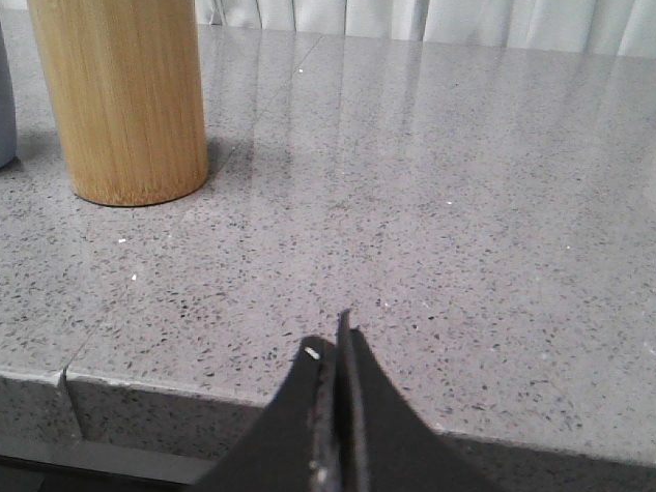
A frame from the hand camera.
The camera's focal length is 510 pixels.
Can you tell how far the spot at pixel (226,337) is from the camera, in cm?
around 20.5 cm
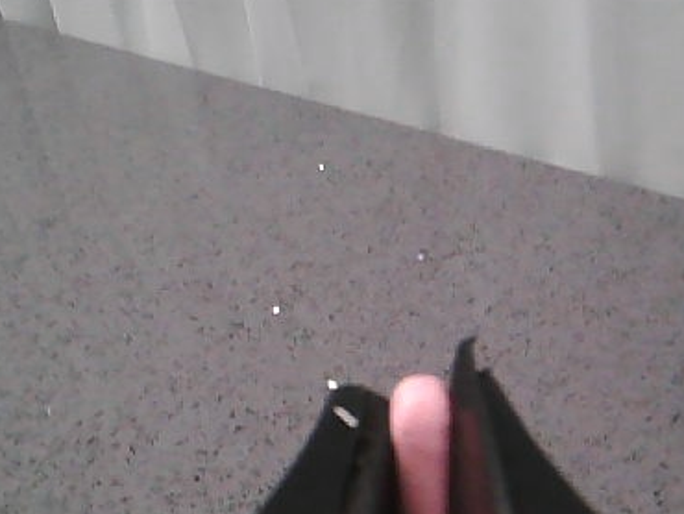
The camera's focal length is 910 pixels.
Can you tell how far the spot at pixel (315,139) is from the camera, in cm?
around 71.0 cm
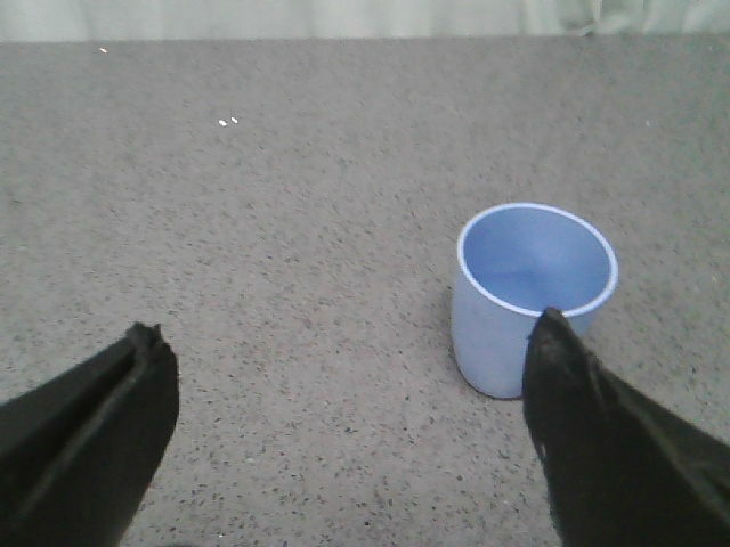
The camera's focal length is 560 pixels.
Can you tell how far the spot at pixel (622,56) is from the camera, in cm?
around 64.5 cm
